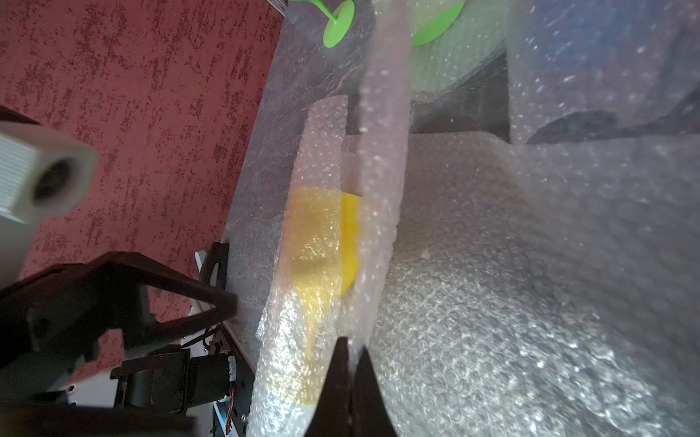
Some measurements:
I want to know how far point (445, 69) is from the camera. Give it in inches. Around 9.5 in.
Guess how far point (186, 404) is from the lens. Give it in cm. Around 33.0 cm.
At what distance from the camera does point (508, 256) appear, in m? Around 0.177 m.
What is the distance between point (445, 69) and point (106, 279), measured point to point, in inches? Around 12.4 in.
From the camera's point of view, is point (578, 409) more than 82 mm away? Yes.
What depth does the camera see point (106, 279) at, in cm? Around 15.3 cm.
